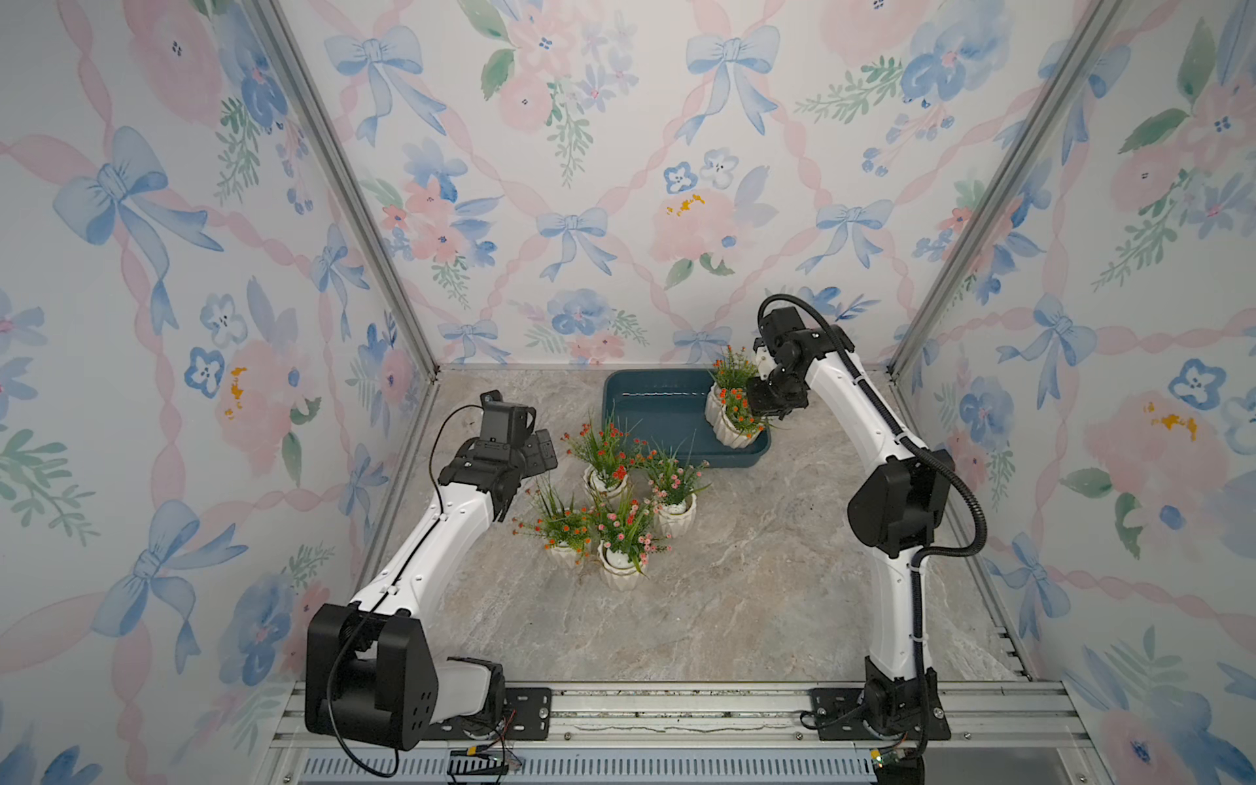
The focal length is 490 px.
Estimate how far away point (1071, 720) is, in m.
0.767
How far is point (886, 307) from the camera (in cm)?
113.4
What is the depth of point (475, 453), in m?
0.655
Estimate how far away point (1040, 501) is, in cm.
83.3
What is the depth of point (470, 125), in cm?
84.5
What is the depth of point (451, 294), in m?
1.108
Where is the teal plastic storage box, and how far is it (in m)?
(663, 409), 1.153 m
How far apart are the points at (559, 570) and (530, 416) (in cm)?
35.5
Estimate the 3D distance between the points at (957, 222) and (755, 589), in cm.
82.1
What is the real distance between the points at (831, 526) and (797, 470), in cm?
13.8
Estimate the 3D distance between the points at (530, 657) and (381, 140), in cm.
92.6
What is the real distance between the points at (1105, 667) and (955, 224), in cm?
79.8
